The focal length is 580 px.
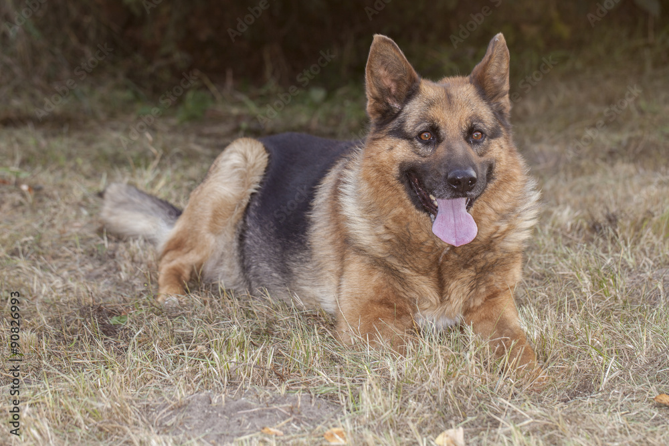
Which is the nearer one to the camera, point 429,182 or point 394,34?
point 429,182

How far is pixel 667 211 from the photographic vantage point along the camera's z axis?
4.25m

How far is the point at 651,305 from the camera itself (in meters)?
3.33

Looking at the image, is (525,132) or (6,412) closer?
(6,412)

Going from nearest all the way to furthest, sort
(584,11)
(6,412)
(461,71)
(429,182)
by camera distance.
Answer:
1. (6,412)
2. (429,182)
3. (584,11)
4. (461,71)

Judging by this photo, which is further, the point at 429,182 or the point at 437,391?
the point at 429,182

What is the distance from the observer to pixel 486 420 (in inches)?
90.7

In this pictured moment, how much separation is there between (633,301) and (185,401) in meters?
2.60

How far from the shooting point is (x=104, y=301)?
12.0ft

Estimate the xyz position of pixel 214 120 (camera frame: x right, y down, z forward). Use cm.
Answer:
(-162, -138, 780)

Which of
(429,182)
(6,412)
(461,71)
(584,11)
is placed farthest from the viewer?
(461,71)

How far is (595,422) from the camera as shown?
2211 millimetres

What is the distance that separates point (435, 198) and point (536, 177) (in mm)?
3245

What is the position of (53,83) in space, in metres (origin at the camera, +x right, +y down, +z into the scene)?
(-3.93, -1.95, 8.10)

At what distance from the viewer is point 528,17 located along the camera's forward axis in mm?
8391

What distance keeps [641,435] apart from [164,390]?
1.91 m

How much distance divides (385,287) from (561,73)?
6.70 metres

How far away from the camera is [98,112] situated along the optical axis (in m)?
7.73

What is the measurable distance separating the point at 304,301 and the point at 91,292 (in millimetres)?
1340

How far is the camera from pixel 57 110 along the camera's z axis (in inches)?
300

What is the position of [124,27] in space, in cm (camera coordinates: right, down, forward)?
(-304, -284, 838)

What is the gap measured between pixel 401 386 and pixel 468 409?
0.94 ft

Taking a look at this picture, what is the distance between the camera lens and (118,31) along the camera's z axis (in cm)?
833
